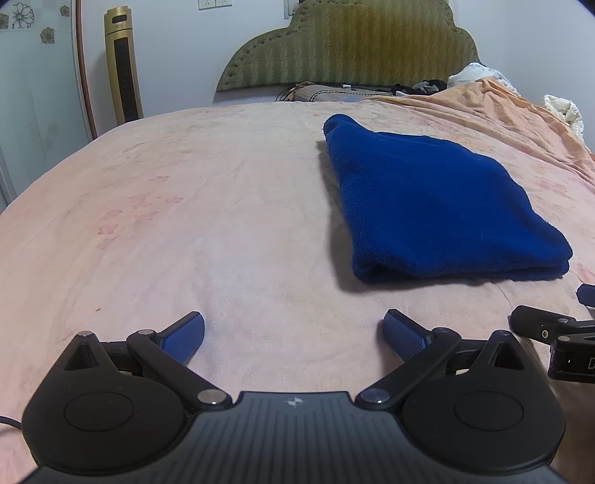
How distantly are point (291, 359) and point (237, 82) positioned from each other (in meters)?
1.450

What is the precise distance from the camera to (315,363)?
0.124 meters

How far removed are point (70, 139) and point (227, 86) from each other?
83.7 cm

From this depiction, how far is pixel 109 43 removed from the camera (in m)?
0.750

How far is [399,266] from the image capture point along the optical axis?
150 mm

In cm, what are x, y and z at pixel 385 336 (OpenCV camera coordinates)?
(4.6, 4.5, 13.2)

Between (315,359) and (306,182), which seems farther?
(306,182)

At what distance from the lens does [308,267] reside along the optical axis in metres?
0.178

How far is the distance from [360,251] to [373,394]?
0.097 meters

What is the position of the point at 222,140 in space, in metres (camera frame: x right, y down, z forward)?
(-0.111, -0.166, 0.399)

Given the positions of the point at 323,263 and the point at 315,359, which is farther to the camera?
the point at 323,263

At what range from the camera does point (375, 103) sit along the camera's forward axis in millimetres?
685

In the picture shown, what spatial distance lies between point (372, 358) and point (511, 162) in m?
0.464

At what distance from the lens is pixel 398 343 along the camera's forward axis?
0.379 feet

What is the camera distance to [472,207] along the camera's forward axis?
0.189 metres

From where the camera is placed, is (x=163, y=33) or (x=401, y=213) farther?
(x=163, y=33)

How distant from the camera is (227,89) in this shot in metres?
1.236

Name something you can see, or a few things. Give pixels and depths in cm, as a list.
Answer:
- gold tower fan [123,70]: 85.6 cm
- green padded headboard [356,48]: 123.6 cm
- dark blue knitted garment [427,201]: 18.5 cm
- pink bed sheet [185,208]: 24.0 cm
